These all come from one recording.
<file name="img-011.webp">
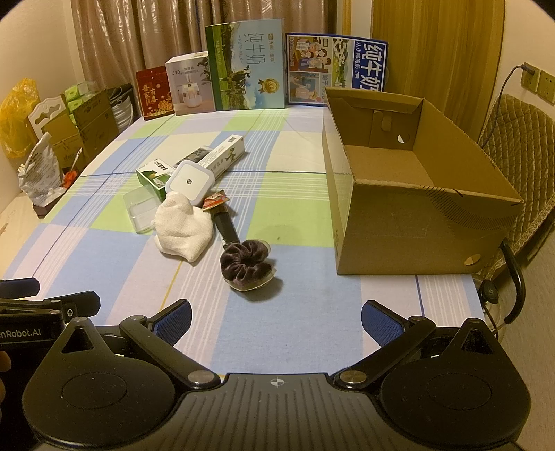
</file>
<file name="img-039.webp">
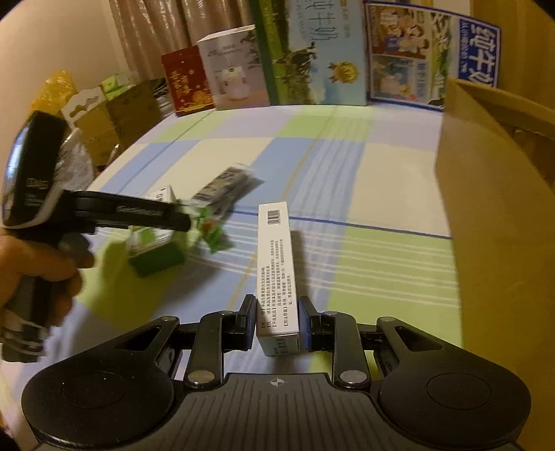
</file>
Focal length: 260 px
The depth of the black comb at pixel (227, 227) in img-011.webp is 352 mm.
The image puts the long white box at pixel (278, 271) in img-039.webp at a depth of 153 mm.
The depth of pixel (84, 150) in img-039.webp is 894 mm.
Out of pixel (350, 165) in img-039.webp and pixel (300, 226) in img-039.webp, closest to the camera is pixel (300, 226) in img-039.webp.
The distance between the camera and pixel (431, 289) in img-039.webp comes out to 187 mm.
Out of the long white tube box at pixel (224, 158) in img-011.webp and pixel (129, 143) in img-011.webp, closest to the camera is the long white tube box at pixel (224, 158) in img-011.webp.
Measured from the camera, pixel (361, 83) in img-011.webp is 609 mm away.
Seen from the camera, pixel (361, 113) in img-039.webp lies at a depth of 428 mm.
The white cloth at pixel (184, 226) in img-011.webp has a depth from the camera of 325 mm.
